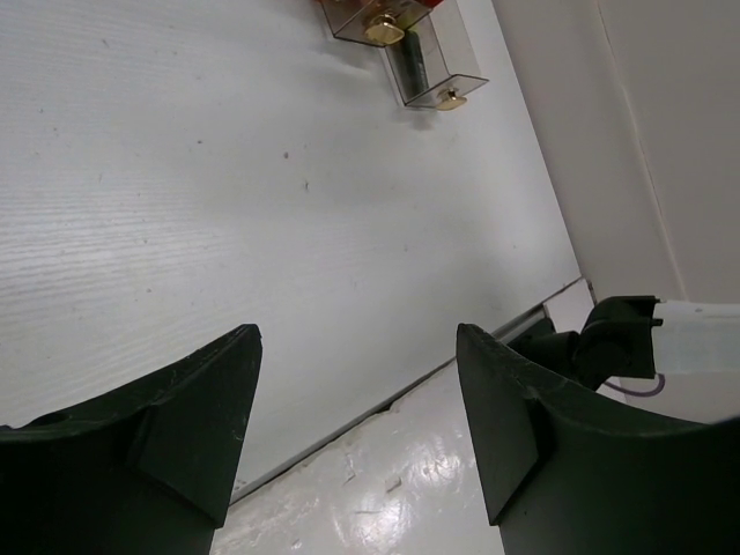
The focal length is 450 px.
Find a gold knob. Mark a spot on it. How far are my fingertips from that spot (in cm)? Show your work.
Where the fingertips would meet: at (355, 333), depth ≈ 14.9 cm
Gold knob: at (382, 31), depth ≈ 42.0 cm
Ahead = object depth − fingertip depth = 42.0 − 14.9 = 27.1 cm
Right of the fingertips ≈ 1.4 cm
Down from the fingertips ≈ -25.2 cm
Distance = √(ahead² + right² + down²) = √(27.1² + 1.4² + (-25.2)²) = 37.0 cm
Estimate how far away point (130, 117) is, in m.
0.264
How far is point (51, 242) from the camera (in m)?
0.221
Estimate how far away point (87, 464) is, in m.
0.060
